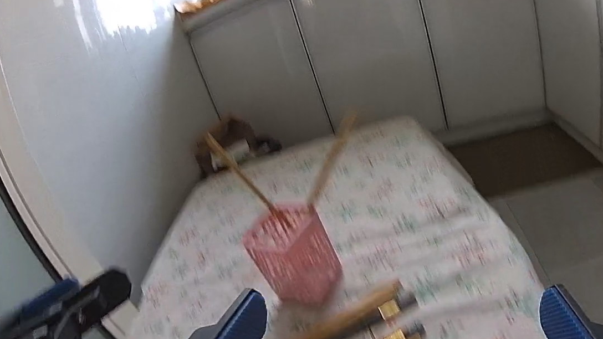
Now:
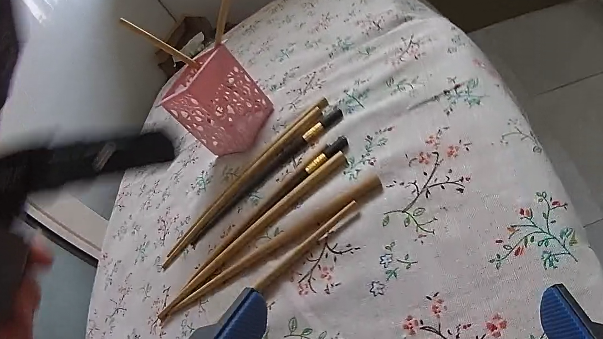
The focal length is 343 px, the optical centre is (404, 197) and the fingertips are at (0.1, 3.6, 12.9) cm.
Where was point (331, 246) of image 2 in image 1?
out of view
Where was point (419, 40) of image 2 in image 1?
[483, 243]
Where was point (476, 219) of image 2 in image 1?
out of view
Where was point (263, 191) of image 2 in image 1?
out of view
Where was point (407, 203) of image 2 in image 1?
out of view
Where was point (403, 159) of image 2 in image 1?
out of view
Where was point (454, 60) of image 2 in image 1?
[513, 271]
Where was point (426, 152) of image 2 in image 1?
out of view
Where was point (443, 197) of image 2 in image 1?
out of view
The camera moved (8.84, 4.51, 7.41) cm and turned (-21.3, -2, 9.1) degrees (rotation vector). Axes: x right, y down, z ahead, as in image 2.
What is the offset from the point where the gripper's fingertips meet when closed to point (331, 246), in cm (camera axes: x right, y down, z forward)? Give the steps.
Match in image 1: out of view, so can't triangulate
Estimated depth ~ 22.4 cm
Right of the camera ~ -4.9 cm
Down from the camera ~ 3.3 cm
Offset = (right, down, depth) - fingertips = (-4.9, 3.3, 22.4) - (0.1, 3.6, 12.9) = (-5.0, -0.3, 9.5) cm
Between the fingers? no
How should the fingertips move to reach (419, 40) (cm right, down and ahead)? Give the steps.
Match in image 1: (483, 243)
Lens distortion: large, but it has little effect on this depth
With the camera's turn undone = (483, 243) rotated by (21.3, 2, -9.1) degrees = (494, 99)
Shift in x = 494 - 419 = 75 px
Pixels from centre = 494 - 404 = 90 px
Depth = (focal length * move right - pixels from centre * move ahead) / shift = (343 * 8.84 - 90 * 7.41) / 75 = (3032.12 - 666.9) / 75 = 2365.22 / 75 = 31.5 cm
Right of the camera ~ 1.5 cm
Down from the camera ~ -15.6 cm
Offset = (right, down, depth) - fingertips = (1.5, -15.6, 31.5) - (0.1, 3.6, 12.9) = (1.4, -19.2, 18.6) cm
Between the fingers? no
